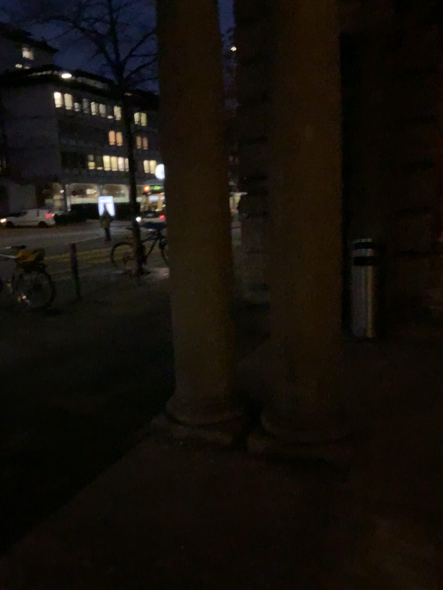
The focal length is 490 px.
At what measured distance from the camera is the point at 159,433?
315 cm

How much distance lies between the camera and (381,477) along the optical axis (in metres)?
2.57

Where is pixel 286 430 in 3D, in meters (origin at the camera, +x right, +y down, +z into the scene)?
(0.39, 0.84, 2.91)

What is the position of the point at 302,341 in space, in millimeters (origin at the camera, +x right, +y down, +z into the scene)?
(455, 293, 2746)

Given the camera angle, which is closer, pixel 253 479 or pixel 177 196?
pixel 253 479

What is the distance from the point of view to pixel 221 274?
9.67 ft

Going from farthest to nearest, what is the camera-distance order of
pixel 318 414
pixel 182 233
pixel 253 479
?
pixel 182 233 > pixel 318 414 > pixel 253 479

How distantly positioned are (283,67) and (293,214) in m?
0.77

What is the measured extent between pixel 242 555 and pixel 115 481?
916mm

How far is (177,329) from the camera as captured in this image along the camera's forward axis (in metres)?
3.11

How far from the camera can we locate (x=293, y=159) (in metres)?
2.62

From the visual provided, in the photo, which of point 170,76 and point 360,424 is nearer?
point 170,76

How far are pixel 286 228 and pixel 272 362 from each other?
70.9 inches

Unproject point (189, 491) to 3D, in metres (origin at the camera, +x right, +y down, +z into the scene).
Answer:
(-0.16, 1.05, 2.56)

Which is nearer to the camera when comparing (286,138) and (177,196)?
(286,138)

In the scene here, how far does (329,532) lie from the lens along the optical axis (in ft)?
7.14

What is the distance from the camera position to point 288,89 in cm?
259

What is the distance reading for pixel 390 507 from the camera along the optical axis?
2328 millimetres

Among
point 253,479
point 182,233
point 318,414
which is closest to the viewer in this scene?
point 253,479

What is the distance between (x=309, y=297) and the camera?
8.80 feet

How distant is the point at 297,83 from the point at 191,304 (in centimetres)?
138

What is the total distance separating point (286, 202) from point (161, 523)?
1735mm

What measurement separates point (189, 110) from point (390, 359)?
272 cm
